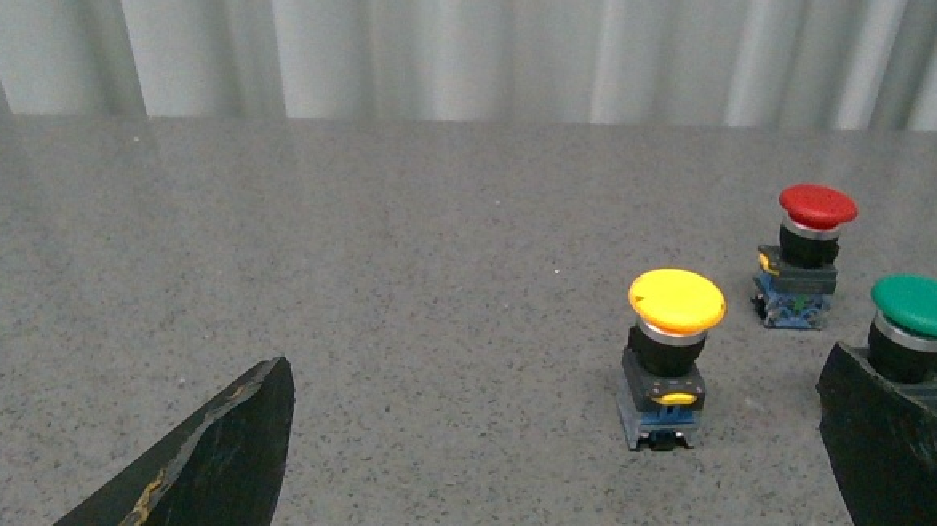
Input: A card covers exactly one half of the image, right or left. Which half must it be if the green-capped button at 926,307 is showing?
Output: left
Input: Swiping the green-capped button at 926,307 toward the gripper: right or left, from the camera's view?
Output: left
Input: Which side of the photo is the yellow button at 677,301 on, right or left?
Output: right
